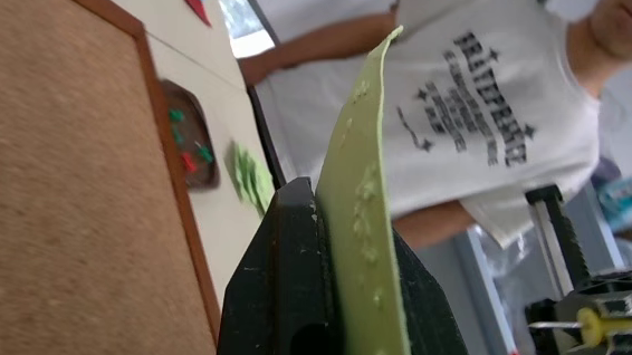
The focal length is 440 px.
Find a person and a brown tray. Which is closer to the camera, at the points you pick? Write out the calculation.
Person: pixel (475, 134), depth ≈ 80.0 cm
Brown tray: pixel (199, 178), depth ≈ 34.4 cm
Compare the depths: 34.4 < 80.0
Closer: brown tray
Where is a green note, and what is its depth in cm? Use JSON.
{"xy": [363, 226], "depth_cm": 6.3}
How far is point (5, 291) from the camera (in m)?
0.147
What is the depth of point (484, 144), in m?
0.803
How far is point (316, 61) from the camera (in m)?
0.870
